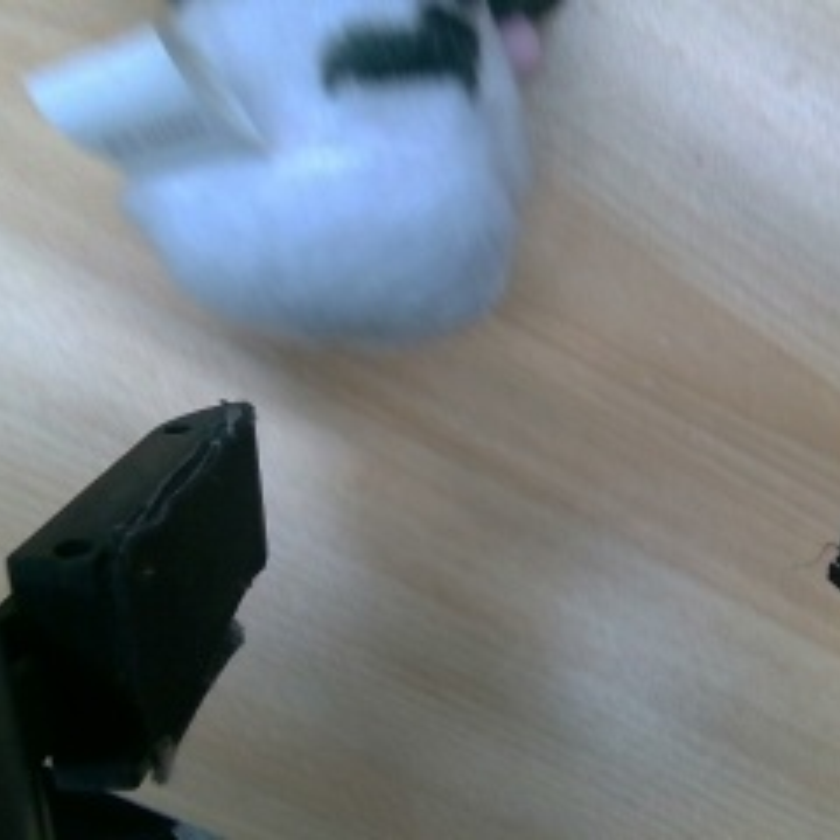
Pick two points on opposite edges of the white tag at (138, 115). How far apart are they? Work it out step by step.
Physical span ≈ 1.7 cm
Edge pixels: (76, 141), (221, 81)
Span in pixels = √((221 - 76)² + (141 - 81)²) = 157 px
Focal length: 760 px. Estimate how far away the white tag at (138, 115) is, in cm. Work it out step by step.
Distance = focal length × physical span / span in pixels = 760 × 1.7 / 157 = 8.2 cm
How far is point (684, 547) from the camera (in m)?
0.151
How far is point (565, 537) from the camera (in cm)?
15.0
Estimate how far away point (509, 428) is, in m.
0.146
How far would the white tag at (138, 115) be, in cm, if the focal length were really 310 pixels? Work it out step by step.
Distance = focal length × physical span / span in pixels = 310 × 1.7 / 157 = 3.4 cm
